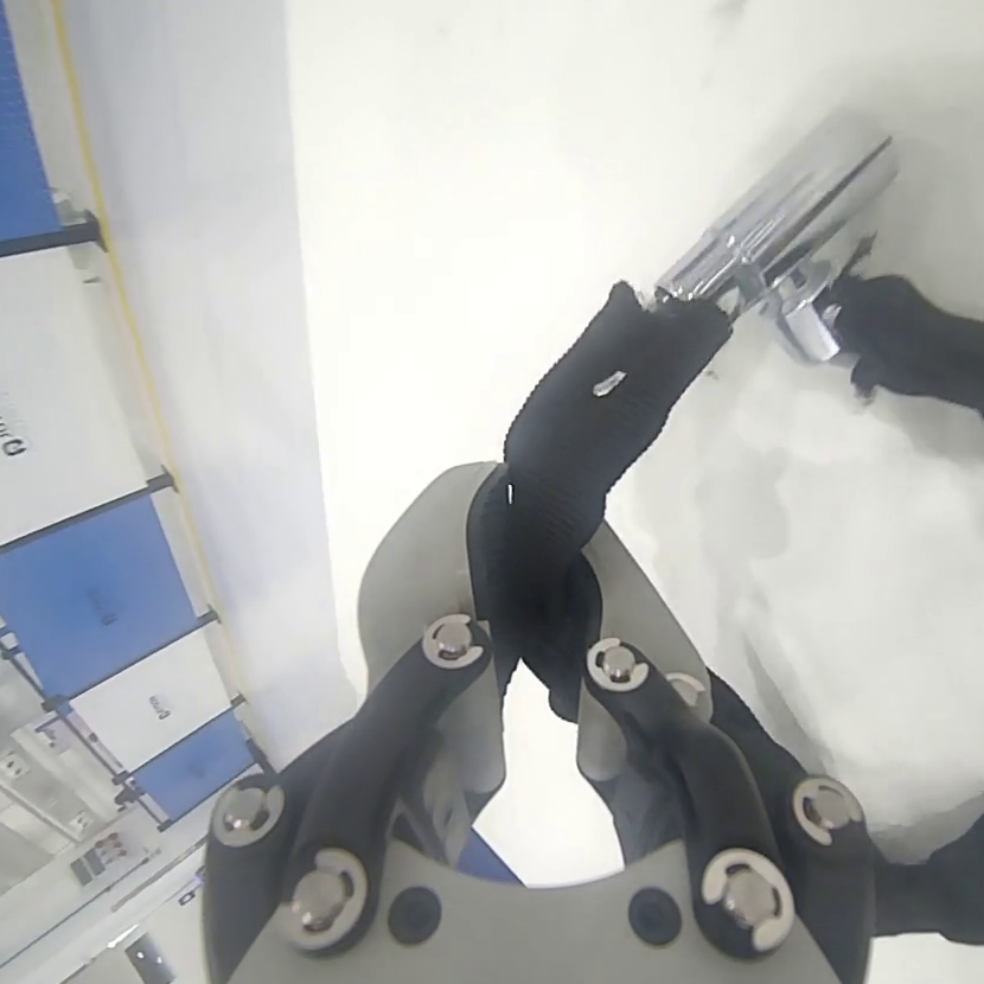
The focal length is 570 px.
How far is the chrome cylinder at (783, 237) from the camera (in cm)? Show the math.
Physical size ≈ 4.6 cm
Edge pixels: (750, 313), (838, 115)
Size in the image = √((838 - 750)² + (313 - 115)²) = 217 px
Depth = focal length × physical size / size in the image = 570 × 4.6 / 217 = 12.1 cm
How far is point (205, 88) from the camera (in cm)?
139.9
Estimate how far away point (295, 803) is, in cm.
7.3
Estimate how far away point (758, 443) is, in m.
0.164
